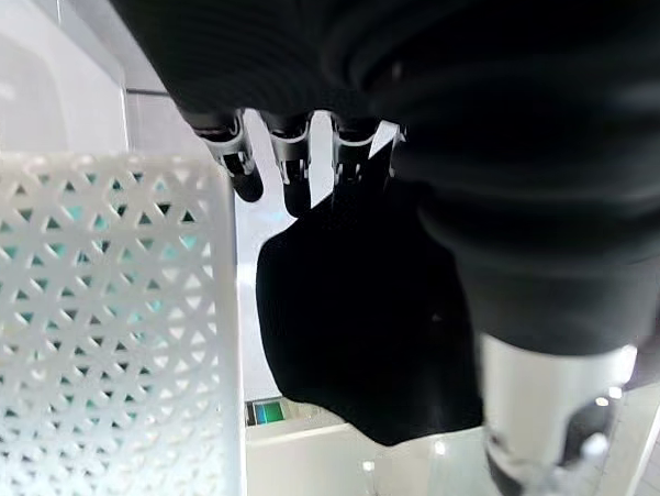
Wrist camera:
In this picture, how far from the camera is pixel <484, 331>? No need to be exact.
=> 0.07m
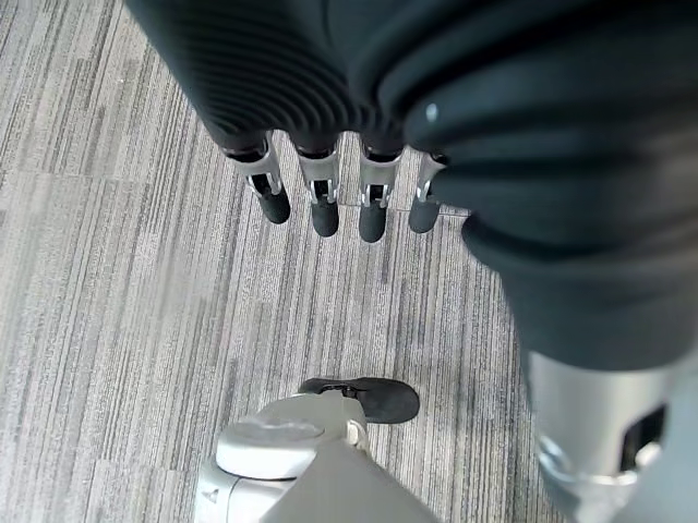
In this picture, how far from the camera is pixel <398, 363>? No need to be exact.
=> 0.49m
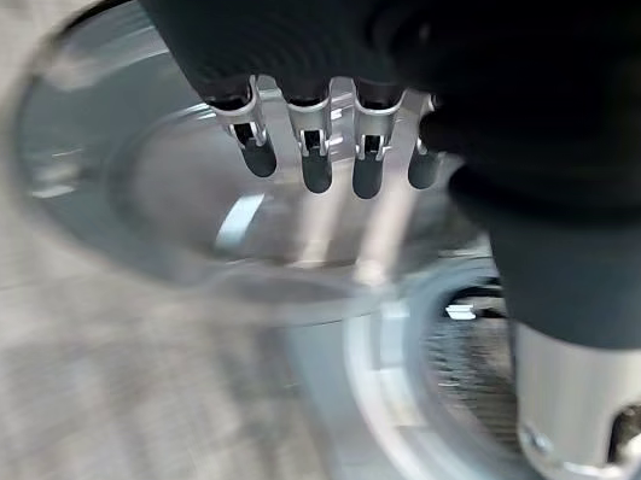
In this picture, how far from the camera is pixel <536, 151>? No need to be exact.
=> 0.05m
